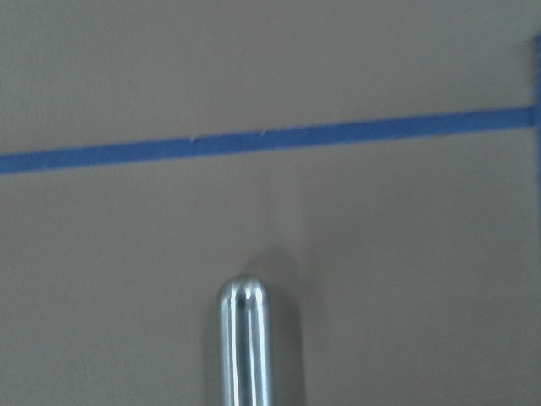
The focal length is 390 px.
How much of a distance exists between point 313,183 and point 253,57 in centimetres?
6.6

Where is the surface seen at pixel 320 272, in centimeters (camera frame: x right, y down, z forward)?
(2.3, 3.1, 18.2)

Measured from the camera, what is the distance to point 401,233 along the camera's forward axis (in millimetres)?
180

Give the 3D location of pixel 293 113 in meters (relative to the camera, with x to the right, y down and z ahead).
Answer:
(0.011, -0.043, 0.184)

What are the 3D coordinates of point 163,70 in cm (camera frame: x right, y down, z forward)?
(-5.1, -6.4, 18.8)

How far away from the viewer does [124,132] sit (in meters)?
0.189

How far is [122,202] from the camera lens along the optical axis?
18.9 centimetres

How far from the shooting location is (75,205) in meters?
0.191

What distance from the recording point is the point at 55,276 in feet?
0.628

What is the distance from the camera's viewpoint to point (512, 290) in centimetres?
17.7

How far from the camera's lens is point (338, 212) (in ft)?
0.597

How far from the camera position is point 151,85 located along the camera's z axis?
18.9 centimetres

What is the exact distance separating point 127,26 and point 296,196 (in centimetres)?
11.5

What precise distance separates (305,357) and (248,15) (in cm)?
16.2

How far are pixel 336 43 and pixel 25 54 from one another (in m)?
0.152

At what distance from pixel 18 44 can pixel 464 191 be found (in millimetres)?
226

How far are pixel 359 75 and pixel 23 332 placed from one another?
20.4 cm

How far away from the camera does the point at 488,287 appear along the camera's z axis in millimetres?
178
